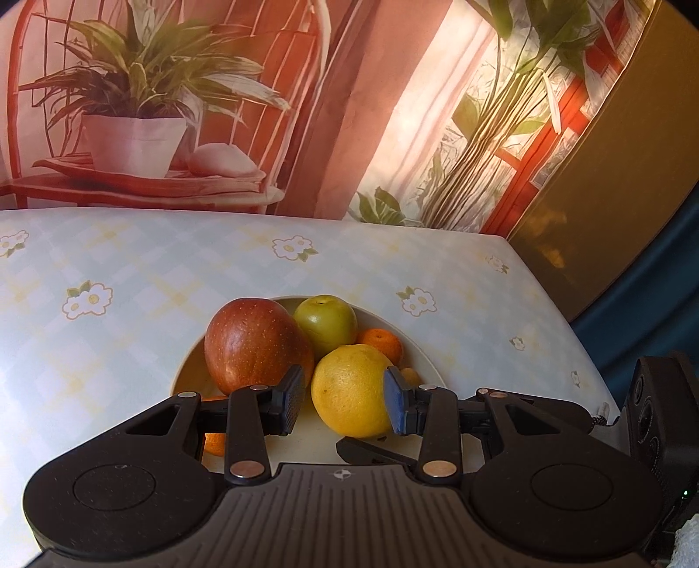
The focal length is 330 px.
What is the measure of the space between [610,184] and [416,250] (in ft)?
1.674

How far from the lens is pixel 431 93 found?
370mm

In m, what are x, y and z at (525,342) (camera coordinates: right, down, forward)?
(0.221, 0.058, 0.350)

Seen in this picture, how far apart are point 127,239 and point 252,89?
0.693 ft

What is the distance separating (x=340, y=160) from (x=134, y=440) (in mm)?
437

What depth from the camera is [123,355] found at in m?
0.188

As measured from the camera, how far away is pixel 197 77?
270 millimetres

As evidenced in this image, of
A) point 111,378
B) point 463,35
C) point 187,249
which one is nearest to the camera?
point 111,378

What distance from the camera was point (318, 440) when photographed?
0.653 feet

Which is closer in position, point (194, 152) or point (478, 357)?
point (478, 357)

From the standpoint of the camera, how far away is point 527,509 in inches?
1.70

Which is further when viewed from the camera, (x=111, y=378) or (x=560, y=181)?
(x=560, y=181)

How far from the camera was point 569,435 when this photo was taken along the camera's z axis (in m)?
0.062

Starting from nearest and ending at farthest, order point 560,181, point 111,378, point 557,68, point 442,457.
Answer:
point 442,457 < point 111,378 < point 557,68 < point 560,181

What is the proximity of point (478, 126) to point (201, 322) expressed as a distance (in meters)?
0.467

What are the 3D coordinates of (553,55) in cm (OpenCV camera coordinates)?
(32.6, -37.1, 32.0)

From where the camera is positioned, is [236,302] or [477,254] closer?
[236,302]

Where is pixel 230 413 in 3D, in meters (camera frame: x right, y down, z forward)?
(-0.031, 0.033, 0.083)

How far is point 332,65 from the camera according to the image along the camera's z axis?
30.8 cm

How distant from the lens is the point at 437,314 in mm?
327

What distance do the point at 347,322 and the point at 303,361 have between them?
0.045 metres

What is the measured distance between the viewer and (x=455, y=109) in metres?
0.397

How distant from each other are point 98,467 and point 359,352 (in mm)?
154
